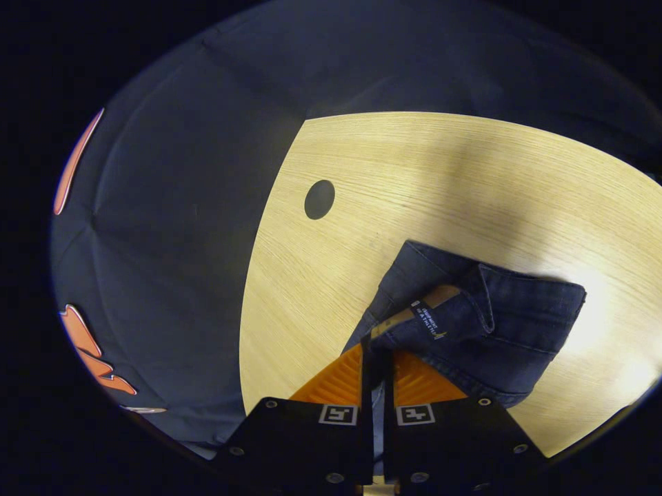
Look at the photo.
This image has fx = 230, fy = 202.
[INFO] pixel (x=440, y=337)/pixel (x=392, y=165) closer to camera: pixel (x=440, y=337)
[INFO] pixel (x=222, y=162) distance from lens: 11.3 inches
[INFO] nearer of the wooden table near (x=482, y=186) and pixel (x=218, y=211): the wooden table near (x=482, y=186)
